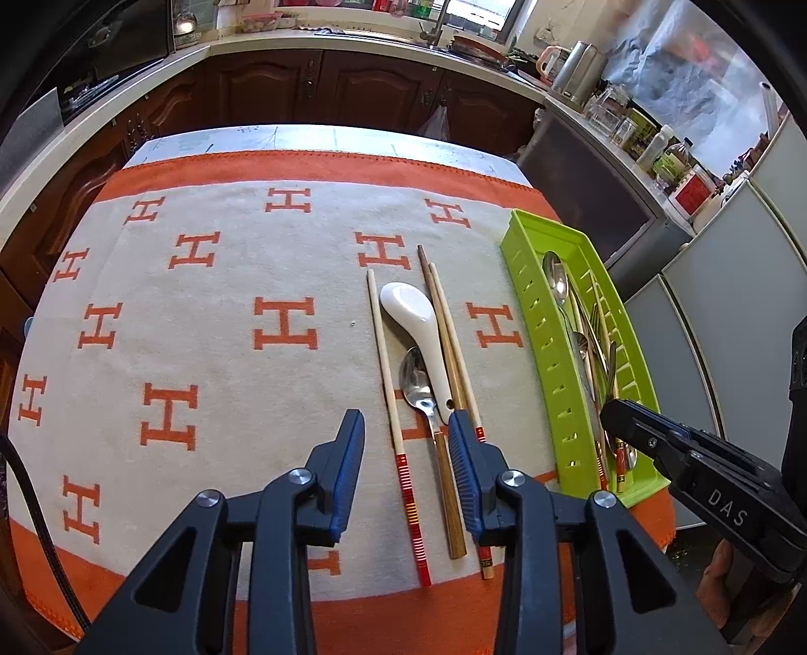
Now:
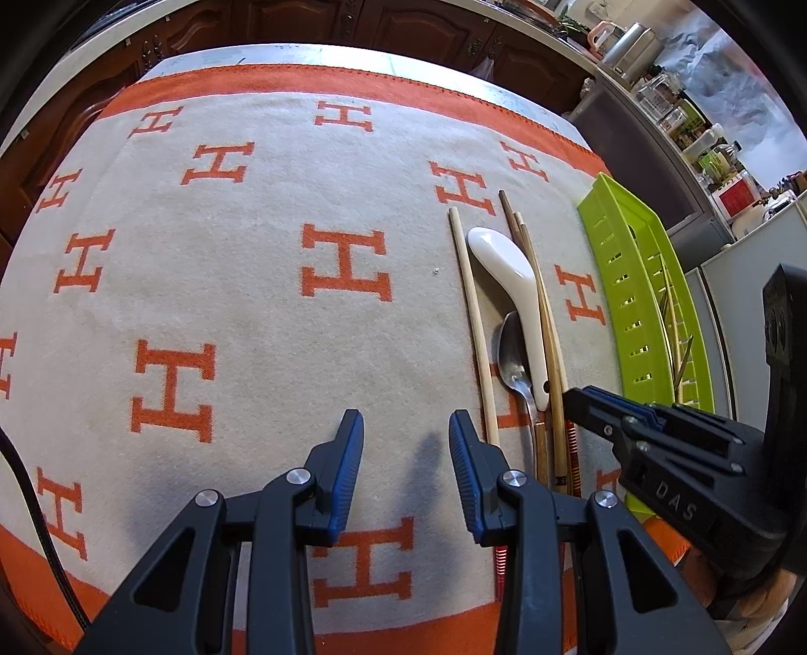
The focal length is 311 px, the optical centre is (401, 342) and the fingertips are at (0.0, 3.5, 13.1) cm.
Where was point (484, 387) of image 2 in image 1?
[390, 408]
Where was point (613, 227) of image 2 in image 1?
[525, 259]
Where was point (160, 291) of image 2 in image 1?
[157, 349]
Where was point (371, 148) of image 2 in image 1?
[307, 228]
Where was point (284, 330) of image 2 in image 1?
[242, 374]
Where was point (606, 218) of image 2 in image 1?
[520, 252]
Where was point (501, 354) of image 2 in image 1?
[404, 382]
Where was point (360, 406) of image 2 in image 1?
[294, 423]
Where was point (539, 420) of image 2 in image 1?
[441, 432]
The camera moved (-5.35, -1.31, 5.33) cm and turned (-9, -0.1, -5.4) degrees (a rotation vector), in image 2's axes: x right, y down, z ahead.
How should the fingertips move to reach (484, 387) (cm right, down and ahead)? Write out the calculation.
Match in image 1: (390, 408)
Lens distortion: small
Without the rotation = (390, 408) rotated by (9, 0.1, 5.4) degrees = (387, 357)
Parallax in x = 387 − 484 = -97 px
Pixels from centre = 387 − 401 = -14 px
Depth = (focal length × move right − pixels from centre × move ahead) / parallax = (311 × (-5.35) − (-14) × 5.33) / (-97) = (-1663.85 − (-74.62)) / (-97) = -1589.23 / (-97) = 16.4 cm
Right of the camera ≈ 4.5 cm
Down from the camera ≈ 2.5 cm
Offset = (right, down, depth) − fingertips = (4.5, 2.5, 16.4) − (0.0, 3.5, 13.1) = (4.5, -1.0, 3.3) cm
If I closed now, would that point be between the fingertips? no
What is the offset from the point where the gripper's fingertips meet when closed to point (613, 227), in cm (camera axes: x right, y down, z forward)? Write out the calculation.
Match in image 1: (525, 259)
Lens distortion: too large to triangulate
Estimated depth ≈ 21.0 cm
Right of the camera ≈ 18.3 cm
Down from the camera ≈ -9.9 cm
Offset = (right, down, depth) − fingertips = (18.3, -9.9, 21.0) − (0.0, 3.5, 13.1) = (18.3, -13.4, 7.9) cm
If I closed now, would that point be between the fingertips? no
